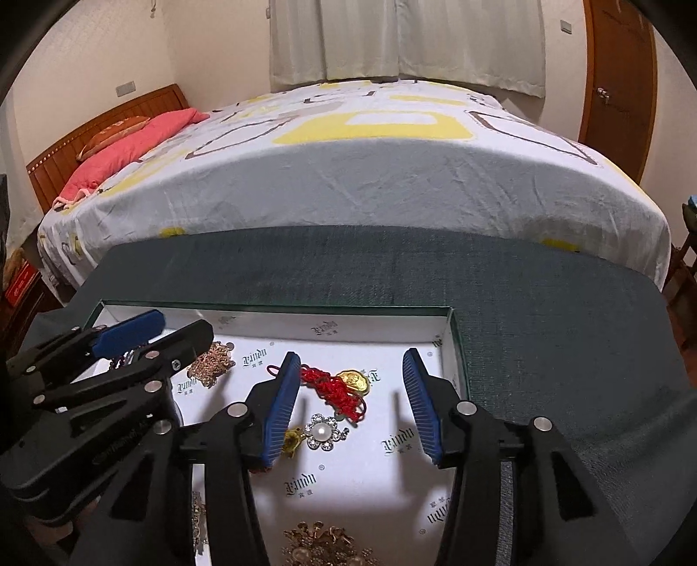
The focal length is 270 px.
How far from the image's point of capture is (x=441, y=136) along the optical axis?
248 millimetres

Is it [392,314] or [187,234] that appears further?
[187,234]

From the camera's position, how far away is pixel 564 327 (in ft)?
0.556

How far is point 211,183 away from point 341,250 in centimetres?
22.1

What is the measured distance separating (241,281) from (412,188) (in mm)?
202

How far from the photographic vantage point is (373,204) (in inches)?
11.20

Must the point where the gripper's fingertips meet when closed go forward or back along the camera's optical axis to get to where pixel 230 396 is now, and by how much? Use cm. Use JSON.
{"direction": "forward", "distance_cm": 2.3}

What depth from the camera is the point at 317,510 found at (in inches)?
4.09

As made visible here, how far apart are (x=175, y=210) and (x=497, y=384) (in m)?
0.468

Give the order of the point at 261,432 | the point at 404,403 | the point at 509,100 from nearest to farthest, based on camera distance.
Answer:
the point at 261,432, the point at 404,403, the point at 509,100

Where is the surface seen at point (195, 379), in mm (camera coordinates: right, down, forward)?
(-113, 63, 162)

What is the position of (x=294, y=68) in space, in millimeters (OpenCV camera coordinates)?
(-349, -1346, 1157)

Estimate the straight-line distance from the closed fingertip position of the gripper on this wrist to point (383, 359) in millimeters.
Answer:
38

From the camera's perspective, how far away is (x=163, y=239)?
35.3 cm

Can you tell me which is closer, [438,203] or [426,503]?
[426,503]

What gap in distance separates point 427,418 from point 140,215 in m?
0.546

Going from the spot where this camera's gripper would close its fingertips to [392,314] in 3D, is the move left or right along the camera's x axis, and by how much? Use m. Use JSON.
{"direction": "right", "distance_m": 0.021}

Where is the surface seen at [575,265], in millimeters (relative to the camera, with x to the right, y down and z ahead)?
(250, -30, 221)

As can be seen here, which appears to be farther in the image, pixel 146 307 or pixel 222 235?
pixel 222 235

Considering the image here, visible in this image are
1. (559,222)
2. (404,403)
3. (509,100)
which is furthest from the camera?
(509,100)

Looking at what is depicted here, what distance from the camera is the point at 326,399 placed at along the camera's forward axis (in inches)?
5.79

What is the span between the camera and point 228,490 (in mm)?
45

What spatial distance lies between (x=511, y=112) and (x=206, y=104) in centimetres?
209.4

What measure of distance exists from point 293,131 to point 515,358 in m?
0.396

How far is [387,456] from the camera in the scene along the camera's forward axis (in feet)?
0.401

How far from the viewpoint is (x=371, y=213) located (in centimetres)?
28.9

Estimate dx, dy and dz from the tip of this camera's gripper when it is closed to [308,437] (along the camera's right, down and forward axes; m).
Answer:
(-0.026, 0.045, 0.004)
